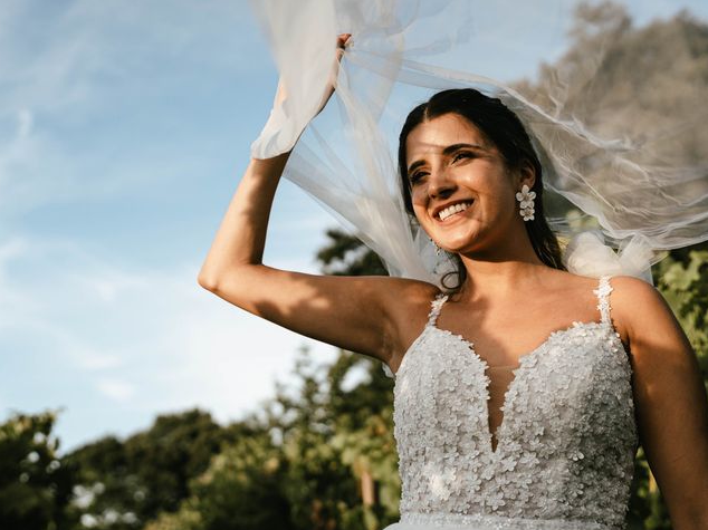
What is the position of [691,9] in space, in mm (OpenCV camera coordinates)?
(922, -698, 2446)

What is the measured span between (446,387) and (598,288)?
0.54 meters

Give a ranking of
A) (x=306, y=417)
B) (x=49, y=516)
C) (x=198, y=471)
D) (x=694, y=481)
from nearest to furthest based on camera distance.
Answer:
(x=694, y=481), (x=49, y=516), (x=306, y=417), (x=198, y=471)

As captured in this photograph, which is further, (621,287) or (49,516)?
(49,516)

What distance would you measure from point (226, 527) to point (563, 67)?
54.3 feet

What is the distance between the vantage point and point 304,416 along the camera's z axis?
49.1 feet

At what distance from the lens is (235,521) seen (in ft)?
55.5

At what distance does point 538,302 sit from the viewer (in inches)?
105

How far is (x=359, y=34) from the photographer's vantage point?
270 cm

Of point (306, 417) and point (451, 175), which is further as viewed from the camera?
point (306, 417)

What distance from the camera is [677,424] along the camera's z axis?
7.73ft

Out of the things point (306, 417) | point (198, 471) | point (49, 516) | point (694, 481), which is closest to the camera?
point (694, 481)

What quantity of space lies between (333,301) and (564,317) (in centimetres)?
71

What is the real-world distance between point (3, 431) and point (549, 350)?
9.03 m

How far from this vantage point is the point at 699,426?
235 cm

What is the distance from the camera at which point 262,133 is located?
2.53 meters

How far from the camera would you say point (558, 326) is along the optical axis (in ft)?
8.40

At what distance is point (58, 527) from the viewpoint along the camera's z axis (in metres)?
9.72

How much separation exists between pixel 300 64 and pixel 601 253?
3.72 feet

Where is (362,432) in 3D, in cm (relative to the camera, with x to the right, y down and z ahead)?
(9, 182, 971)

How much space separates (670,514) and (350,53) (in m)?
1.61

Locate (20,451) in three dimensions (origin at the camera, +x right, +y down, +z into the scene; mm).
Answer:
(-3687, 2062, 9905)

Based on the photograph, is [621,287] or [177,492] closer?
[621,287]
